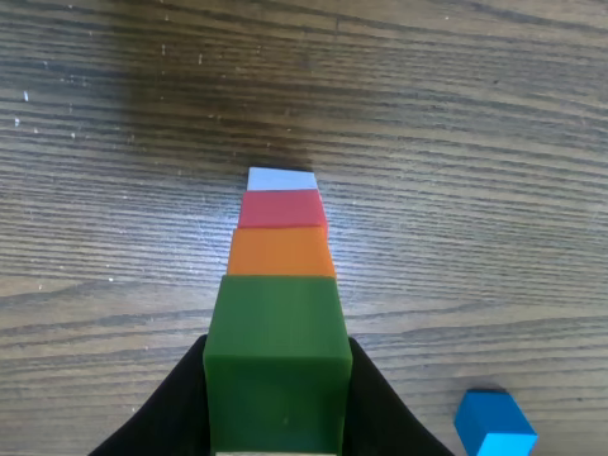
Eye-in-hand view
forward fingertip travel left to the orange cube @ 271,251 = 1.9 cm.
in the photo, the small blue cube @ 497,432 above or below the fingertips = Below.
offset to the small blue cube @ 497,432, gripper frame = Right 10.6 cm, then down 10.5 cm, then forward 5.8 cm.
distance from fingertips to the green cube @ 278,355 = 2.2 cm.
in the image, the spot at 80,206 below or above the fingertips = Above.
